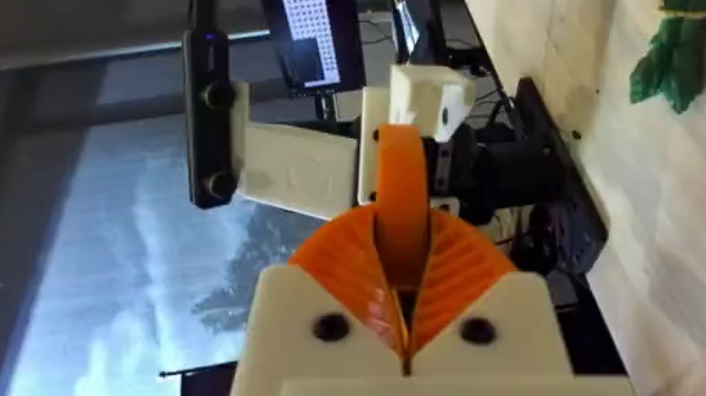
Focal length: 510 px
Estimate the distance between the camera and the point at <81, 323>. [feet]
Roughly 7.3 ft
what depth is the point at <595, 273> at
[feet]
Roughly 1.4 ft
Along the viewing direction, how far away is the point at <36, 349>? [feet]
Roughly 7.2 ft
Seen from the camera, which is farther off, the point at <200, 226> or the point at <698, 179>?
The point at <200, 226>
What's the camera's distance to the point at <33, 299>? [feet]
Roughly 7.4 ft
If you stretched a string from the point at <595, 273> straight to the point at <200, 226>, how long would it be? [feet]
Roughly 7.1 ft
